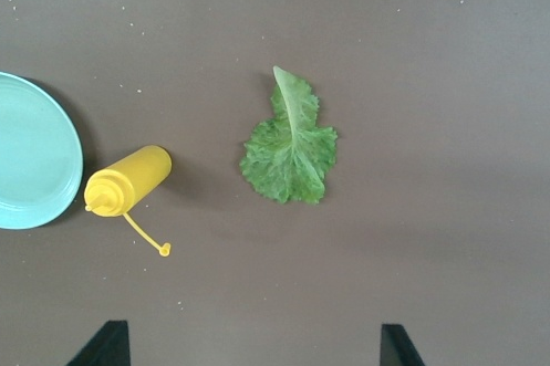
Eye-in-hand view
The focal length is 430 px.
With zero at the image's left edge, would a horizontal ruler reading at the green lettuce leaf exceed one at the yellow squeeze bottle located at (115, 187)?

Yes.

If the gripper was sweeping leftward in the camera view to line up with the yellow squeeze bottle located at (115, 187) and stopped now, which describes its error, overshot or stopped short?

Stopped short.

